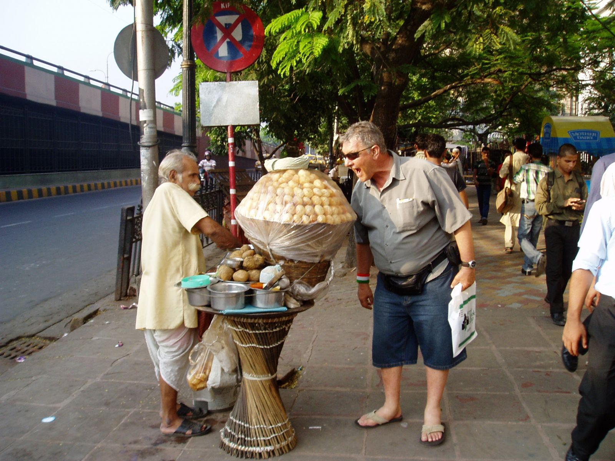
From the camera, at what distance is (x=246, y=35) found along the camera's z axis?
5.23 m

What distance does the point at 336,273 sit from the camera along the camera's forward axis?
732 centimetres

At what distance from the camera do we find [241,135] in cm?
1261

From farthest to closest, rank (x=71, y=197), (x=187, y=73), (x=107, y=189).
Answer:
(x=107, y=189)
(x=71, y=197)
(x=187, y=73)

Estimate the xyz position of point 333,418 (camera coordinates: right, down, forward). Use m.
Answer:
(0.16, 1.16, 3.46)

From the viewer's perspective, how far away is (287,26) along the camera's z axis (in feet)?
18.4

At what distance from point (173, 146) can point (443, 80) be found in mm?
29205

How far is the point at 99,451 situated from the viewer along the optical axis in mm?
3146

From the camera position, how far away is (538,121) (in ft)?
51.9

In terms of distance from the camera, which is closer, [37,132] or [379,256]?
[379,256]

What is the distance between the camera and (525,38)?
9.53 m

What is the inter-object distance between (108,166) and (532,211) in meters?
25.0

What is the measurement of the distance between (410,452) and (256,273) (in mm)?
1290

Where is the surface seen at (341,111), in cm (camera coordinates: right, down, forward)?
(76, -269, 1266)

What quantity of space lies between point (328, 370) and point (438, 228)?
64.5 inches

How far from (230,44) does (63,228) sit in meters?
8.15

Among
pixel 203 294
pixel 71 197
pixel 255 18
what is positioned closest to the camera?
pixel 203 294

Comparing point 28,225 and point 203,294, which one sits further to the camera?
point 28,225

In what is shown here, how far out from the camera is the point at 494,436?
3174 millimetres

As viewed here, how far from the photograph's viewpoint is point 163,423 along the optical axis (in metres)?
3.35

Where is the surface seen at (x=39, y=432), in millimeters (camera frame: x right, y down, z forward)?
(-1624, 1224, 3389)

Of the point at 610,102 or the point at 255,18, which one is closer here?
the point at 255,18

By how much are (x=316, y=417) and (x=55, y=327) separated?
3593mm
